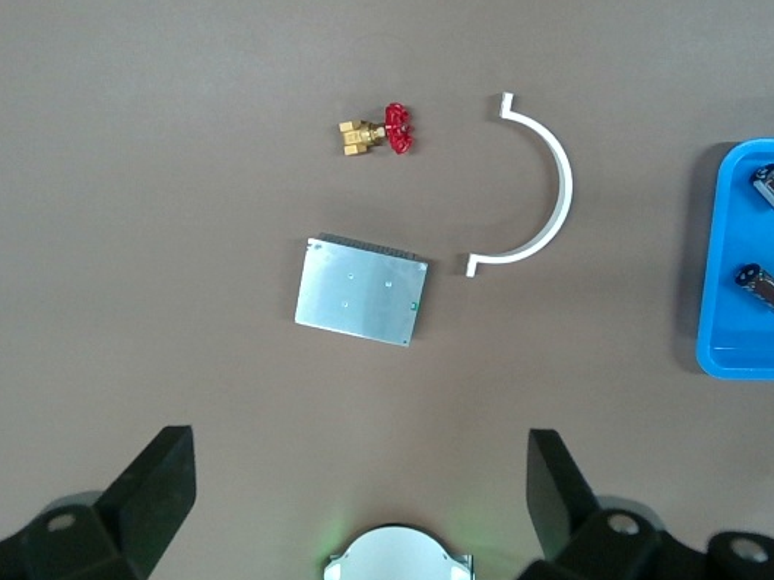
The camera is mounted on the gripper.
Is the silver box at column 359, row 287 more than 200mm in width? no
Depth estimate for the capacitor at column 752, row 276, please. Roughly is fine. 602mm
